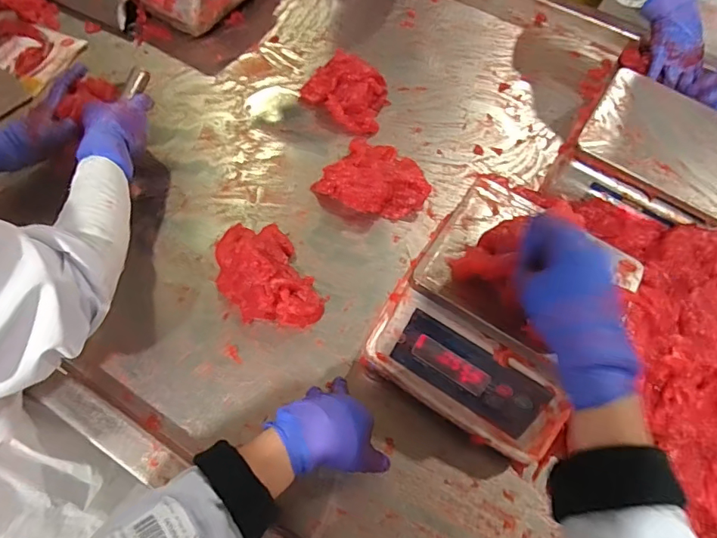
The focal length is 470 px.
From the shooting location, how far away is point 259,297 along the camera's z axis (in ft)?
1.891

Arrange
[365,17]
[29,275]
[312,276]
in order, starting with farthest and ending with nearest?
[365,17] → [312,276] → [29,275]

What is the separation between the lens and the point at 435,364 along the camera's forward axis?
0.526 m

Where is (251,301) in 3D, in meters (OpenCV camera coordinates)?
(-0.131, 0.040, 0.579)

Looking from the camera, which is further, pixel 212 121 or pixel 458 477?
pixel 212 121

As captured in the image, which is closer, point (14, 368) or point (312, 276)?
point (14, 368)

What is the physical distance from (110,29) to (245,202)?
1.479 feet

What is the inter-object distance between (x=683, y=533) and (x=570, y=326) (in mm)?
138

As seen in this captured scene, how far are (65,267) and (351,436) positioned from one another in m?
0.298

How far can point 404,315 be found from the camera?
1.704ft

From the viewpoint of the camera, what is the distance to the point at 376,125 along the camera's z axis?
771mm

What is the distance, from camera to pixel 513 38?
0.893 meters

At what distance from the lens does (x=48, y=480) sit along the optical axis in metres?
0.553

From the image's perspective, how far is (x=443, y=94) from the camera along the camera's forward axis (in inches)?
32.61

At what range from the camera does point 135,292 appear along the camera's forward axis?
2.041ft

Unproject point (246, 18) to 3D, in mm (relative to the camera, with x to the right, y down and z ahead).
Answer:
(-209, -469, 888)

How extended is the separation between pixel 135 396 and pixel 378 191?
16.01 inches

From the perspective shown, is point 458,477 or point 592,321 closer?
point 592,321

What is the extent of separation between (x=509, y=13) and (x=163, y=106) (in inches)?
26.41

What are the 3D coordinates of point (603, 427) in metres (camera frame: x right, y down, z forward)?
(0.163, 0.105, 0.315)

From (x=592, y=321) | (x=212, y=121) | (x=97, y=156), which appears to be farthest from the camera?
(x=212, y=121)

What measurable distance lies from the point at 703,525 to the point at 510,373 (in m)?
0.280

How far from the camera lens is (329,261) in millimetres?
663
